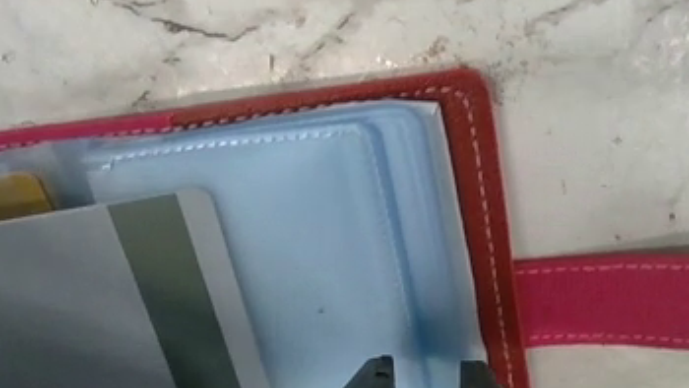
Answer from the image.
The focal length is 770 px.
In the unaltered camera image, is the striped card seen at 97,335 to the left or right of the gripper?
left

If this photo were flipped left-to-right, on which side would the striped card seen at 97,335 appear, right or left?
right

